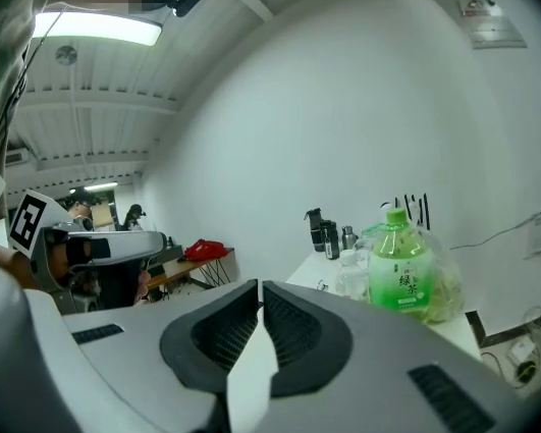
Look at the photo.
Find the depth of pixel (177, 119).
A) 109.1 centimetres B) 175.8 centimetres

B

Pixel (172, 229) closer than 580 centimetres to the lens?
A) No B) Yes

B

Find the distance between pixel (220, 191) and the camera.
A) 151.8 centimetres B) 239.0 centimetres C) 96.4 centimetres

A

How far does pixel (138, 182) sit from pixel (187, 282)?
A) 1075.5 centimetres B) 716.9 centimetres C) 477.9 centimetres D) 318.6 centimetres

D

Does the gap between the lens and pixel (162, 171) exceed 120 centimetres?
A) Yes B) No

A

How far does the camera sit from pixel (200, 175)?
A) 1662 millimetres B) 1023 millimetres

A

